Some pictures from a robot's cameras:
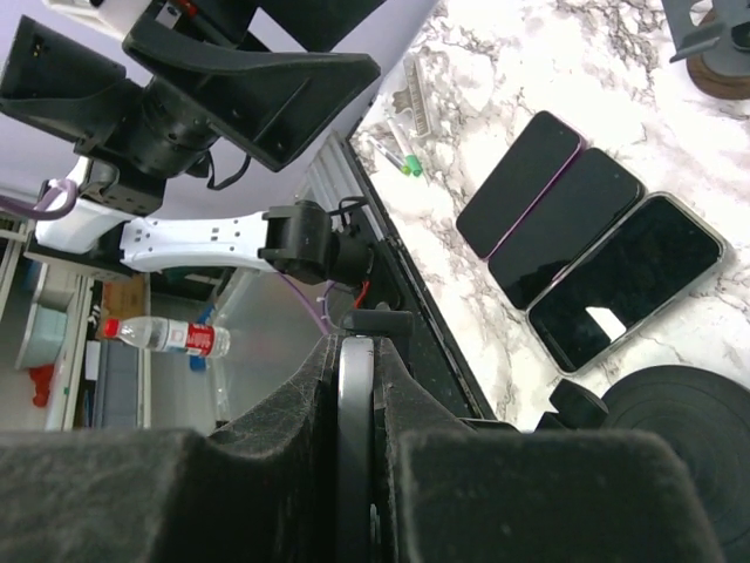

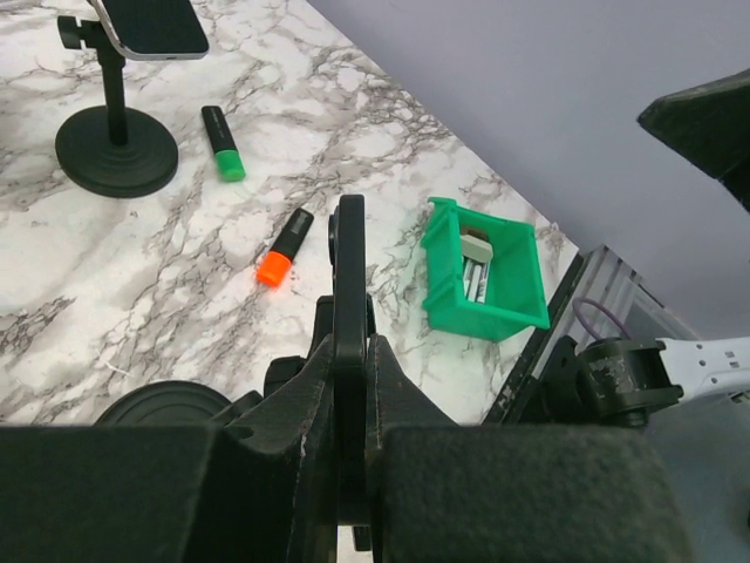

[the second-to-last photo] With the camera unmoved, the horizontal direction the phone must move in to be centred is left.
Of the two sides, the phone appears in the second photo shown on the left.
